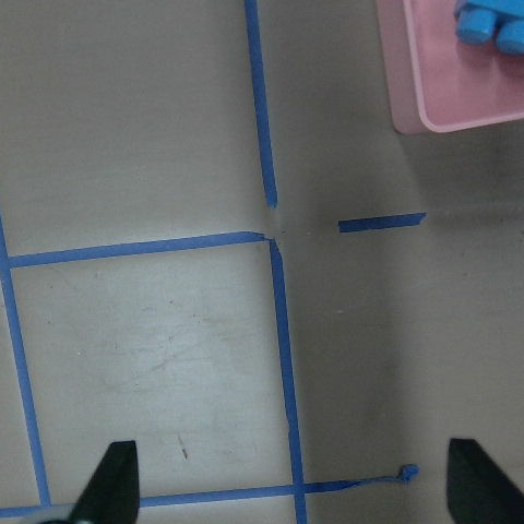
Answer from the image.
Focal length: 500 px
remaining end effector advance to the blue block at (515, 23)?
18.8 centimeters
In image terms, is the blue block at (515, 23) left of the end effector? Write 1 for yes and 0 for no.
0
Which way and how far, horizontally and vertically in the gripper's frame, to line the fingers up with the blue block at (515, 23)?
right: 15.7 centimeters / up: 19.6 centimeters
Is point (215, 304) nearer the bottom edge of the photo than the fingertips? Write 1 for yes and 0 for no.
0
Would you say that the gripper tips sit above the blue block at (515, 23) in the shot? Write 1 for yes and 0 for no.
0
